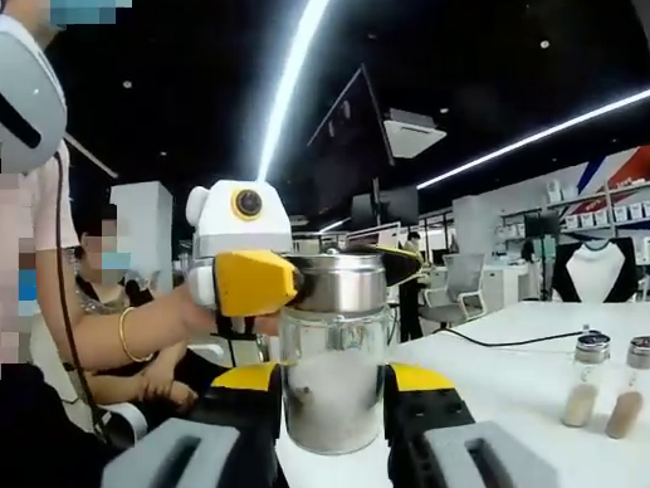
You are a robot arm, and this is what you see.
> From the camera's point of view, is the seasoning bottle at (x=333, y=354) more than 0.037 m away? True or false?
True.
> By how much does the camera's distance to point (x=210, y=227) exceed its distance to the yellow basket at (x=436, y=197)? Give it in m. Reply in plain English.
I don't see a yellow basket.
